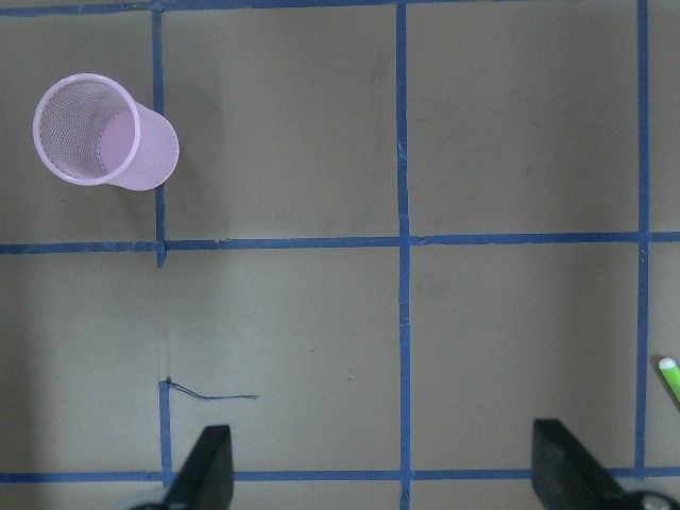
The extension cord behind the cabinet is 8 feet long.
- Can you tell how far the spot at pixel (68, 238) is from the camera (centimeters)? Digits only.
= 50.5
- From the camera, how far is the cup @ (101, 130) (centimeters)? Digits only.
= 49.0
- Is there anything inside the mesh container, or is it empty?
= It's empty
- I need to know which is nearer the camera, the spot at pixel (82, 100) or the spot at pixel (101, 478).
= spot at pixel (82, 100)
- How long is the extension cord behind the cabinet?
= 8 feet
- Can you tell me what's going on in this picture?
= A pale pink mesh cup and part of a green object with a white tip are on a brownish-grey surface marked with a grid of blue tape, with dark gripper fingers at the bottom edge.
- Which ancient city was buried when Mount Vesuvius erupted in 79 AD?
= Pompeii was buried by the eruption of Mount Vesuvius.
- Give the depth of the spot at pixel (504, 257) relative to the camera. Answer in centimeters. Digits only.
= 49.6
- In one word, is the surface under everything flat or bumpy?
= Flat
